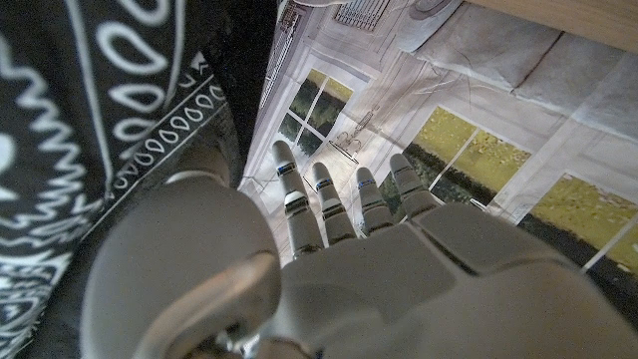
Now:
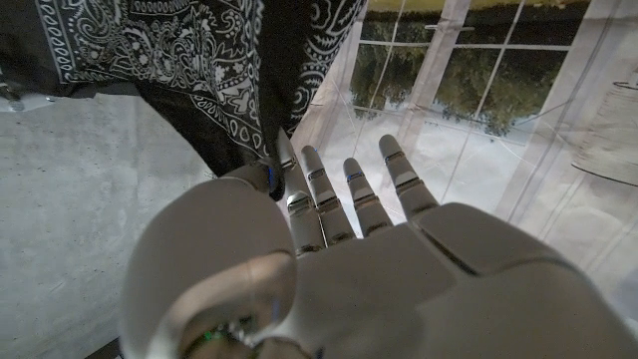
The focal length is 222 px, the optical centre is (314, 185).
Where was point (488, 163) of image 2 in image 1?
out of view
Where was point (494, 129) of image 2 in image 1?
out of view
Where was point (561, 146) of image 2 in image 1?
out of view
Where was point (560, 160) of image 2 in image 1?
out of view
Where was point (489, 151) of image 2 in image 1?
out of view
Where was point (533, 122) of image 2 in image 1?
out of view
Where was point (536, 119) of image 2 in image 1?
out of view
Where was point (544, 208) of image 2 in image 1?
out of view
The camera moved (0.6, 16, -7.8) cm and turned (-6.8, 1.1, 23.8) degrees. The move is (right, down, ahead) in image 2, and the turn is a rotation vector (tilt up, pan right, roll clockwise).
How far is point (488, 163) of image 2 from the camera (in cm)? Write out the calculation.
In image 1: out of view, so can't triangulate
Depth by eye ≈ 37.3 cm
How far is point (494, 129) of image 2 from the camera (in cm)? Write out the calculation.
In image 1: out of view, so can't triangulate
Depth by eye ≈ 36.2 cm
